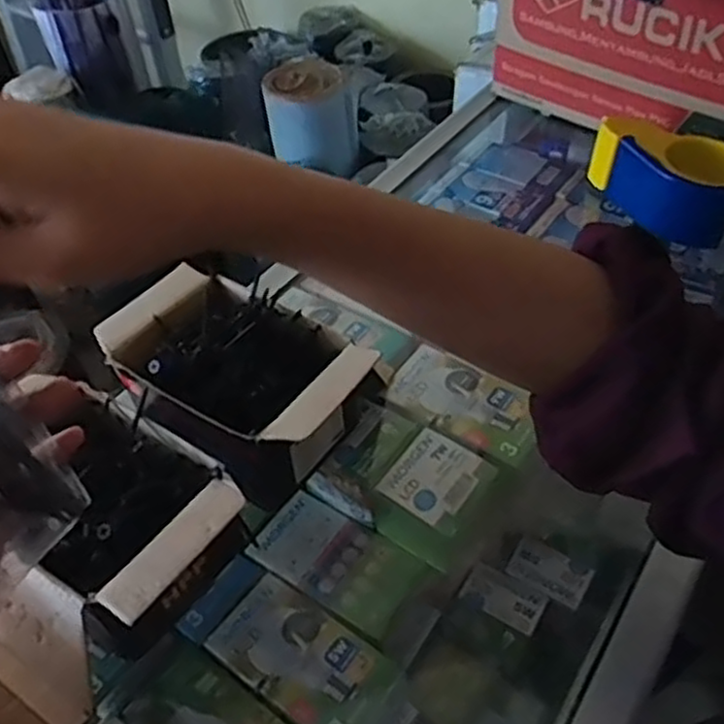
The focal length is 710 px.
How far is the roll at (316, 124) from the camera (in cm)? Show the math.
Opposite edges: (311, 56), (312, 169)
Real size ≈ 15.8 cm
Size in pixels = √((312 - 311)² + (169 - 56)²) = 113 px
Distance = focal length × real size / size in pixels = 710 × 15.8 / 113 = 99.3 cm
